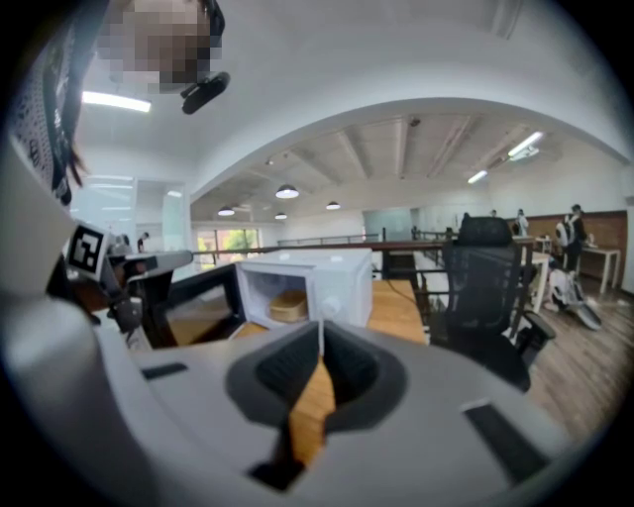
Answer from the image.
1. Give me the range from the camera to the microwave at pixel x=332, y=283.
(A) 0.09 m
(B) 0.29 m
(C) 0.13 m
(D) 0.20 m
(B) 0.29 m
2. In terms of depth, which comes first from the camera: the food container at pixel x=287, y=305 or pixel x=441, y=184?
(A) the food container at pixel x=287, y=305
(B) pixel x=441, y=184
(A) the food container at pixel x=287, y=305
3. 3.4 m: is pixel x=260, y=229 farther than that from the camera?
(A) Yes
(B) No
(A) Yes
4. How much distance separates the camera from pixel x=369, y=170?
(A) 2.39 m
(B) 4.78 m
(B) 4.78 m
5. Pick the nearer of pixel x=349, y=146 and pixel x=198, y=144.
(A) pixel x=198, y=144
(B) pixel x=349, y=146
(A) pixel x=198, y=144
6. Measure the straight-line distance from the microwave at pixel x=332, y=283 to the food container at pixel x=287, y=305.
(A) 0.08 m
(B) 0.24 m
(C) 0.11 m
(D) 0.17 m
(B) 0.24 m
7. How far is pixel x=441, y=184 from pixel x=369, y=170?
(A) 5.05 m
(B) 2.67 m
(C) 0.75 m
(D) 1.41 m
(B) 2.67 m
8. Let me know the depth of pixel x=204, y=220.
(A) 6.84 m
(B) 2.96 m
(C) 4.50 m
(C) 4.50 m
